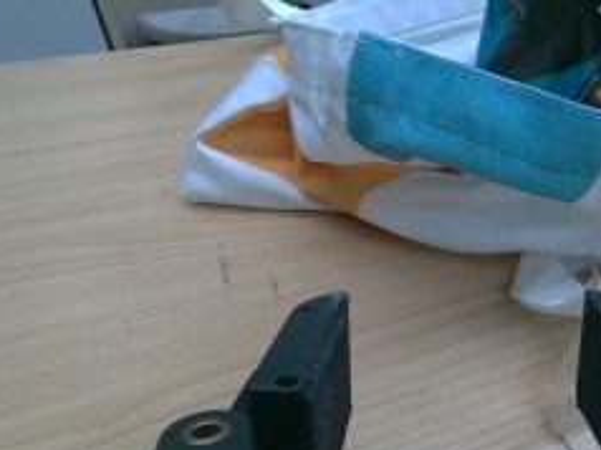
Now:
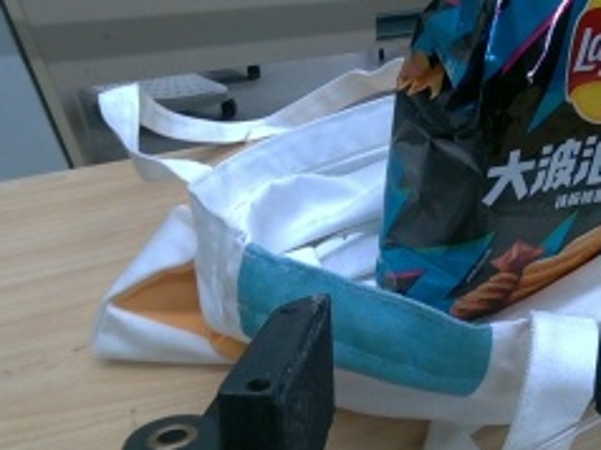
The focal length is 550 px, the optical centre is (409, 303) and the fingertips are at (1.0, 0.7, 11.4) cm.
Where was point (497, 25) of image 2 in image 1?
out of view
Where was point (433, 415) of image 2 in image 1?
[526, 246]
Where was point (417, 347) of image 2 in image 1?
[532, 139]
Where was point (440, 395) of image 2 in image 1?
[543, 208]
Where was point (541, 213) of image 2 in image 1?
out of view
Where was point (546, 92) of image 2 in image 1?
out of view
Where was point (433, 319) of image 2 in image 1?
[551, 105]
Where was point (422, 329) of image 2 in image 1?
[539, 118]
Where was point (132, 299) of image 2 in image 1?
[220, 138]
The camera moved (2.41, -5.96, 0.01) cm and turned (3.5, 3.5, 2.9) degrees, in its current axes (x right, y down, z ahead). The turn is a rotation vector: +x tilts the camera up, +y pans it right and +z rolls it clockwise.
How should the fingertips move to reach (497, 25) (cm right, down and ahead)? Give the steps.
Match in image 1: out of view, so can't triangulate
Estimated depth ≈ 17.9 cm
Right of the camera = (x - centre x) × depth / focal length = (497 - 409) × 17.9 / 550 = 2.9 cm
Down from the camera = (y - centre y) × depth / focal length = (25 - 303) × 17.9 / 550 = -9.0 cm
Offset = (right, down, depth) - fingertips = (2.9, -9.0, 17.9) - (1.0, 0.7, 11.4) = (1.9, -9.7, 6.5) cm
If I closed now, would that point be between the fingertips? no
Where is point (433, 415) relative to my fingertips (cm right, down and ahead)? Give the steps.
Match in image 1: (526, 246)
Lens distortion: small
Without the rotation = (526, 246) rotated by (-3.5, -3.5, -2.9) degrees = (489, 275)
Shift in y = 275 - 415 = -140 px
Pixels from centre = 275 - 303 = -28 px
Depth = (focal length × move down - pixels from centre × move ahead) / shift = (550 × (-5.96) - (-28) × 0.01) / (-140) = (-3278 - (-0.28)) / (-140) = -3277.72 / (-140) = 23.4 cm
Right of the camera = (x - centre x) × depth / focal length = (433 - 409) × 23.4 / 550 = 1.0 cm
Down from the camera = (y - centre y) × depth / focal length = (415 - 303) × 23.4 / 550 = 4.8 cm
Offset = (right, down, depth) - fingertips = (1.0, 4.8, 23.4) - (1.0, 0.7, 11.4) = (0.0, 4.1, 12.0) cm
If I closed now, would that point be between the fingertips? no
